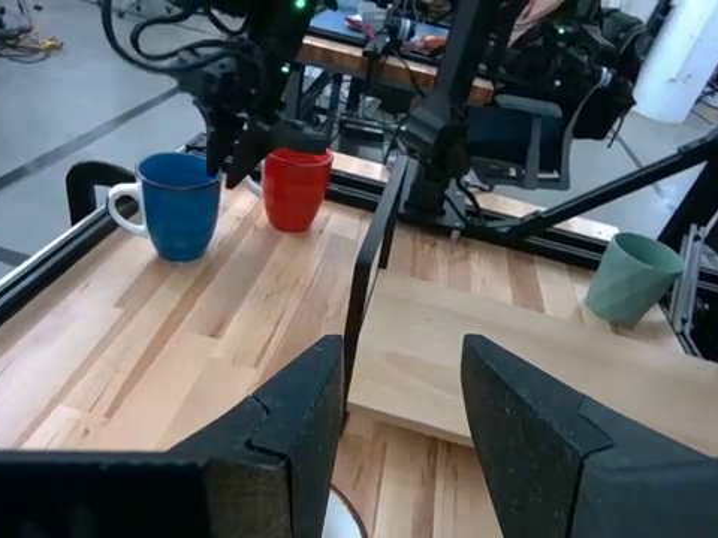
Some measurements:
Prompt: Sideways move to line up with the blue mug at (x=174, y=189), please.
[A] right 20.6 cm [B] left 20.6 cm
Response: B

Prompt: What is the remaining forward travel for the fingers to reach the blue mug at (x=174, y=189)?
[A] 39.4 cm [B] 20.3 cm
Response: A

